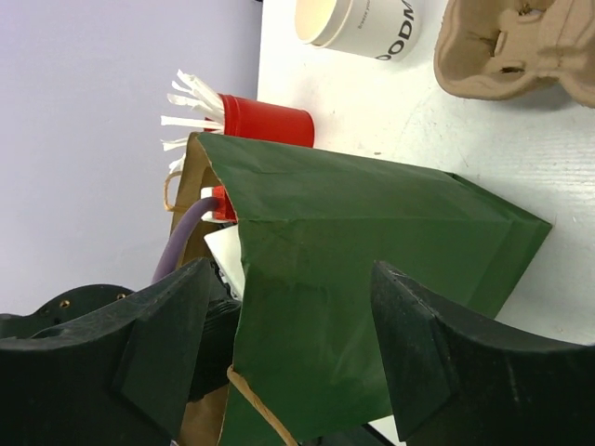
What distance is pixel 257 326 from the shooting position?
0.614ft

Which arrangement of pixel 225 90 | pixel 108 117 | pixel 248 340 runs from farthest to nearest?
1. pixel 225 90
2. pixel 108 117
3. pixel 248 340

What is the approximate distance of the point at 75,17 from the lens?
665 mm

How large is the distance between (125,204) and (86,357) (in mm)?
747

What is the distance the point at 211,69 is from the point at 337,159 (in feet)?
2.12

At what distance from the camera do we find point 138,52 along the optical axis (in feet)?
2.37

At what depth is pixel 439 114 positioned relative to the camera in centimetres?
39.0

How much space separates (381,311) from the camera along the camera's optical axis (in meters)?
0.13

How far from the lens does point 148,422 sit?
0.09 meters

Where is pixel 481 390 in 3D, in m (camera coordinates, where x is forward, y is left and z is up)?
(0.063, -0.032, -0.029)

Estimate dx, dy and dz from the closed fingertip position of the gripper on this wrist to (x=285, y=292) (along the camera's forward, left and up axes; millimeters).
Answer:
(38, 2, -17)

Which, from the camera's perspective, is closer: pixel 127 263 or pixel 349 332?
pixel 349 332

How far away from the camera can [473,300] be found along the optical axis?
0.955 feet

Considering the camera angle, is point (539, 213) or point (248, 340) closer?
point (248, 340)

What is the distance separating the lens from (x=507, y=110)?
32.7 cm

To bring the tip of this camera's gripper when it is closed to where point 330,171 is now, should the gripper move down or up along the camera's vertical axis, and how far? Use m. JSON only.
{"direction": "up", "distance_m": 0.052}

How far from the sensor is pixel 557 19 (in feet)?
0.80

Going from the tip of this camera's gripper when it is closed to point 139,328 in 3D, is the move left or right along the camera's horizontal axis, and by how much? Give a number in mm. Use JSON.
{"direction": "left", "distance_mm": 33}

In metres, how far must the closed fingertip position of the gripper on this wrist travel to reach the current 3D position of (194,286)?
0.04

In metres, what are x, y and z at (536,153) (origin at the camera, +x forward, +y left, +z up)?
(0.304, -0.203, 0.057)

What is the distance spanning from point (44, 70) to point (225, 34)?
36.7 centimetres

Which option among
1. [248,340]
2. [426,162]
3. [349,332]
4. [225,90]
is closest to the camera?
[248,340]

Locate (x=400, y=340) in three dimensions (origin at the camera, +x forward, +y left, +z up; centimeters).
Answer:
(10.8, -3.1, -3.5)

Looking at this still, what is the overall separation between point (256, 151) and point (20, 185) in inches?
24.51

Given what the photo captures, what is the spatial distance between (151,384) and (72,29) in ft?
2.59

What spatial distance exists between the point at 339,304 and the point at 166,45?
739 millimetres

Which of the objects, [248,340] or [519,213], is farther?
[519,213]
